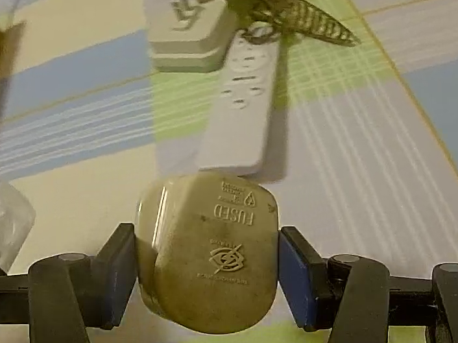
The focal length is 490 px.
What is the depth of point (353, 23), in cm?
35.9
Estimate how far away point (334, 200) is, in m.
0.261
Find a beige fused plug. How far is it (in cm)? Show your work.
Location: (209, 256)
Edges: (207, 171), (207, 333)
Size in pixels = 333 - 171 = 162 px
Real size: about 4.4 cm
Depth = focal length * real size / size in pixels = 490 * 4.4 / 162 = 13.3 cm
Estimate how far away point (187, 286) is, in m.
0.119
